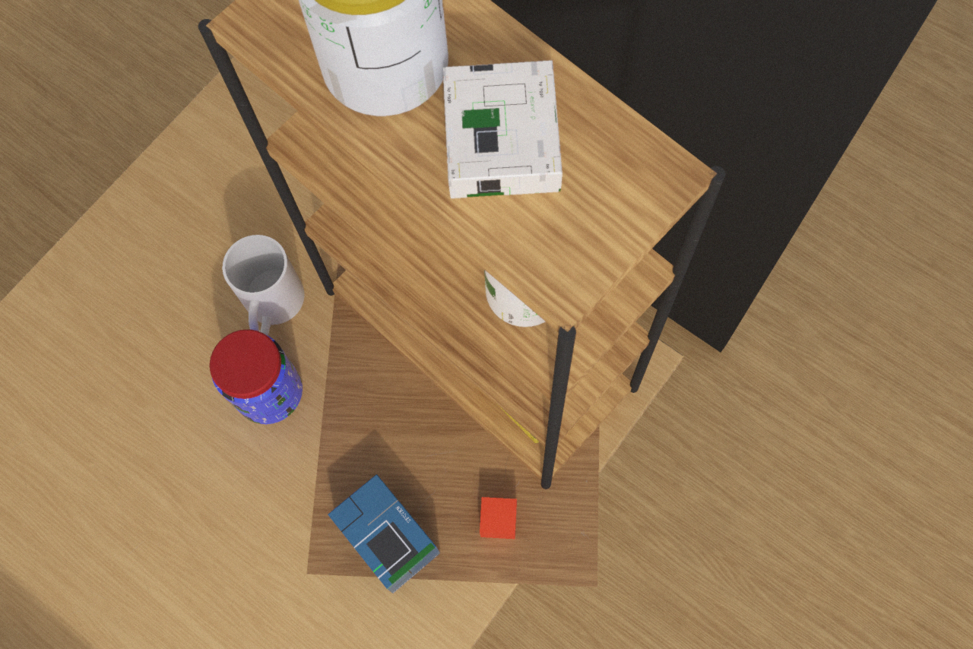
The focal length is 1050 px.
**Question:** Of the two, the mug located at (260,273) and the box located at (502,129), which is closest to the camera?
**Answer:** The box, by the look of it.

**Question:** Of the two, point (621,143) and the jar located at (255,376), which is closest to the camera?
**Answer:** Point (621,143), by the look of it.

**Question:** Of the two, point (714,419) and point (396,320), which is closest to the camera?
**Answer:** Point (396,320), by the look of it.

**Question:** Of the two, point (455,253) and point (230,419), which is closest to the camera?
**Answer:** Point (455,253), by the look of it.

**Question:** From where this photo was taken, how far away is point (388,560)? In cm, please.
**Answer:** Roughly 110.2 centimeters.

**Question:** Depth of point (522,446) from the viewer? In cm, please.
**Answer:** The depth is 118.2 centimeters.

